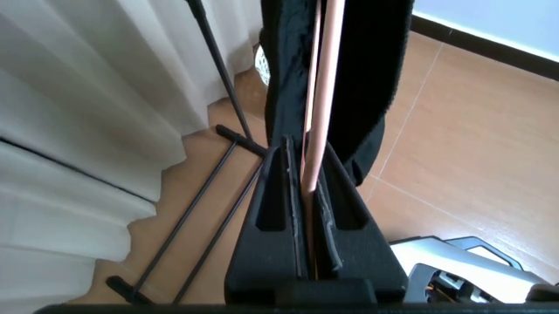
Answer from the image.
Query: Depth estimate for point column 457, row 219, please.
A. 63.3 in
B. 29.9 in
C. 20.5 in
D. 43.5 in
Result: D
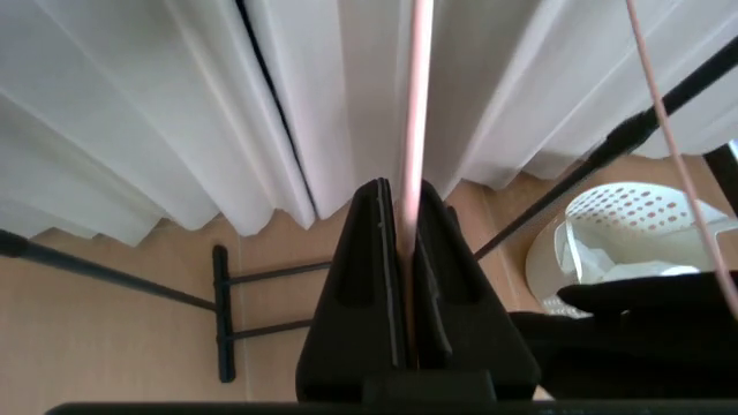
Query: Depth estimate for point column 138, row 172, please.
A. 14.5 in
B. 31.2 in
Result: B
